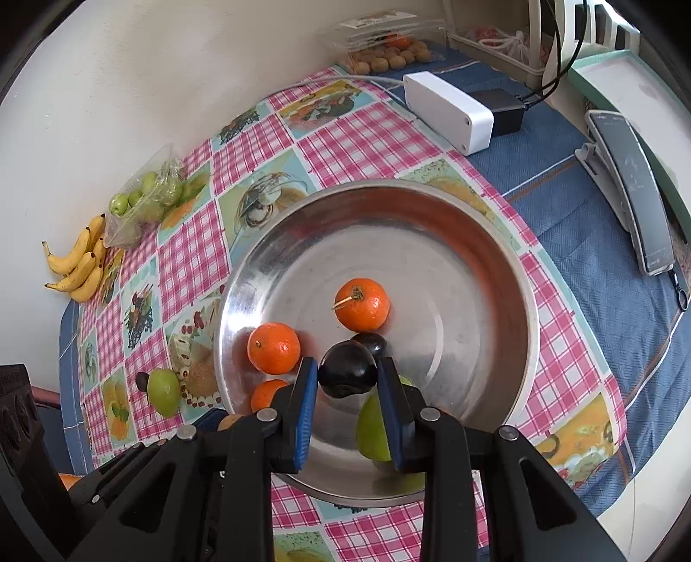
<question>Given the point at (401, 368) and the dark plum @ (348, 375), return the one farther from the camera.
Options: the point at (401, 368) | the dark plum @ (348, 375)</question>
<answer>the point at (401, 368)</answer>
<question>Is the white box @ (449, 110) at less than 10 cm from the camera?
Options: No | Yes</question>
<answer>No</answer>
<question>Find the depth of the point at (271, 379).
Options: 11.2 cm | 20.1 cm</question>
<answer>20.1 cm</answer>
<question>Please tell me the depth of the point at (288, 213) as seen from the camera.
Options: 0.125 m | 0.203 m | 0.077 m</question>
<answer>0.203 m</answer>
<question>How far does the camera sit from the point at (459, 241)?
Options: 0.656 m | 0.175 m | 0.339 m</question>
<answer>0.175 m</answer>
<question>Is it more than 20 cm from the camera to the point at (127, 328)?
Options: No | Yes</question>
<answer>Yes</answer>
